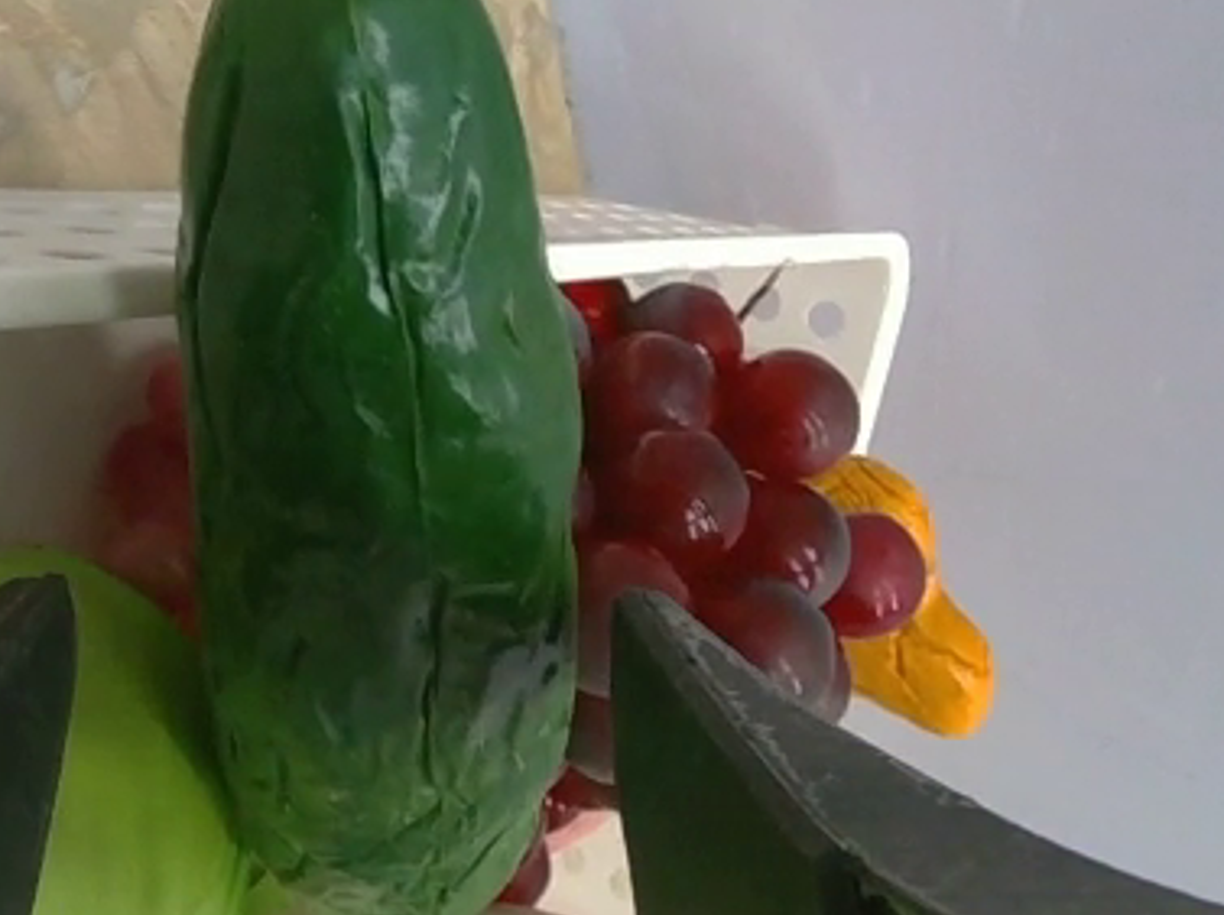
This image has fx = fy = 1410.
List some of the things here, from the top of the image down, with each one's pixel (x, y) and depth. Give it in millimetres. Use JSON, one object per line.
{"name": "red grape bunch", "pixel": [706, 455], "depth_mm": 194}
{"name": "orange vegetable", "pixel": [936, 673], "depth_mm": 301}

